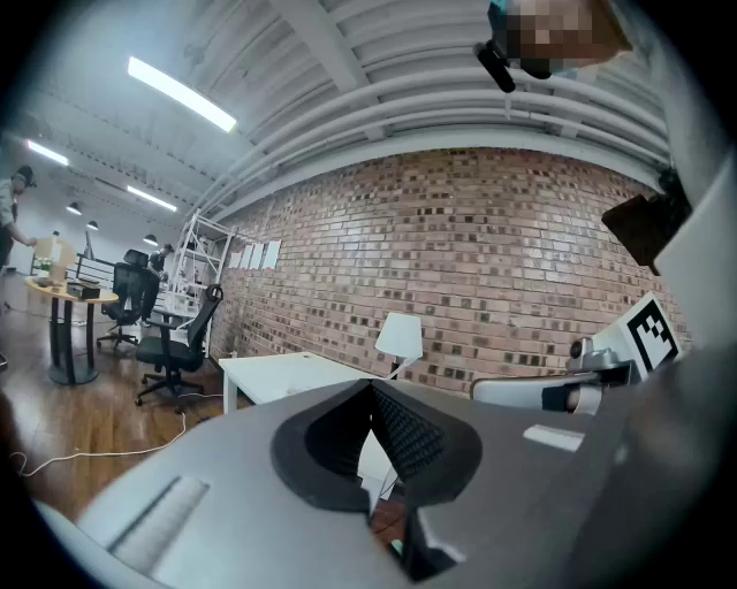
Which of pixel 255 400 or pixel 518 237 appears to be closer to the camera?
pixel 255 400

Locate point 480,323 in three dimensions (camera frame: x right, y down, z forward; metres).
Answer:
(0.561, 0.153, 0.755)

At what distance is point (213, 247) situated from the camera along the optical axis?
2.488m

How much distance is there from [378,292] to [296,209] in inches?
48.69

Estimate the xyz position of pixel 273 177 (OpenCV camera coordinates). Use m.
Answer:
(-1.320, -1.641, 2.026)

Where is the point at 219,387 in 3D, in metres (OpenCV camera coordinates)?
(-1.588, 1.024, 1.399)

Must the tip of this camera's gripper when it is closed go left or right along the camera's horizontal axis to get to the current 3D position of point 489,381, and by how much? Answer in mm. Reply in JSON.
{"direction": "right", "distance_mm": 91}

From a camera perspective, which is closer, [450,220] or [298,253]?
[450,220]

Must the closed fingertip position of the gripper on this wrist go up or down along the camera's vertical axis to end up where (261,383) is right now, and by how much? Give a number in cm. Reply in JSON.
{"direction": "down", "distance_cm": 29.0}

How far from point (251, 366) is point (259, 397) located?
28.0 cm

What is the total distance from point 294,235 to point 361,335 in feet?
3.609

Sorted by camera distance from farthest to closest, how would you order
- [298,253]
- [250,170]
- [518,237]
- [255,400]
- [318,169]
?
1. [250,170]
2. [318,169]
3. [298,253]
4. [518,237]
5. [255,400]

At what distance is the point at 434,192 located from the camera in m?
0.983

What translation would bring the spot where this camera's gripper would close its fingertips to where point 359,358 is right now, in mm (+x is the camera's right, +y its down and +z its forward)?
(-47, 335, 876)

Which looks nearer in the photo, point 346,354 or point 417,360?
point 417,360

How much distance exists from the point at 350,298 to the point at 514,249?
981 millimetres

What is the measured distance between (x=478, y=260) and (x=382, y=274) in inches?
21.22

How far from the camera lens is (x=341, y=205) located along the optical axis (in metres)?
1.295

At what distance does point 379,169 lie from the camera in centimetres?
121.1

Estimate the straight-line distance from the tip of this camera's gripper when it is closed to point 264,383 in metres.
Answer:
0.666

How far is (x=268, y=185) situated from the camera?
200.6cm

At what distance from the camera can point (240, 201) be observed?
2412mm

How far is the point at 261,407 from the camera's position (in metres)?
0.064

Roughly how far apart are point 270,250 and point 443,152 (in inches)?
69.25

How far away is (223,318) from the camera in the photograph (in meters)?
1.830

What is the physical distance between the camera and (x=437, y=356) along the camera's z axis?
2.670ft

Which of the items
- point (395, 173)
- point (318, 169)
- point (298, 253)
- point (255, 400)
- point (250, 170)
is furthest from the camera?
point (250, 170)
